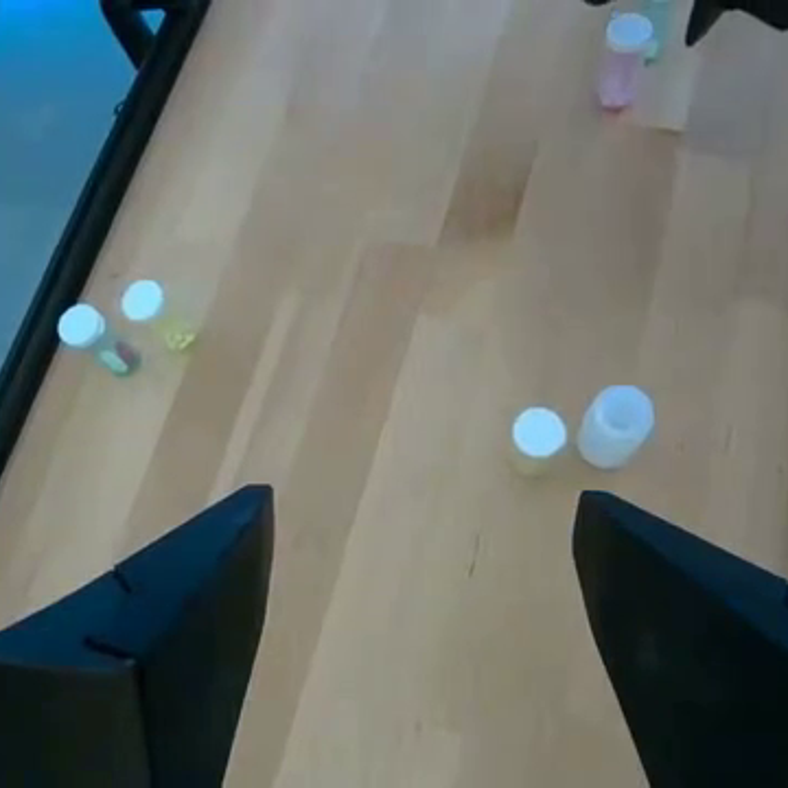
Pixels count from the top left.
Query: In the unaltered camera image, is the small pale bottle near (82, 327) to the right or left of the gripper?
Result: left
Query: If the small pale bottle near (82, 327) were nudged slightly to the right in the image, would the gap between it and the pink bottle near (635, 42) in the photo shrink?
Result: yes
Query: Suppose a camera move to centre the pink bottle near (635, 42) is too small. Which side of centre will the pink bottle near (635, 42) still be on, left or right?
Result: right
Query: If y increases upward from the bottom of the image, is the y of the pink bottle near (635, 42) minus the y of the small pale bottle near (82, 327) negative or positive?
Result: positive
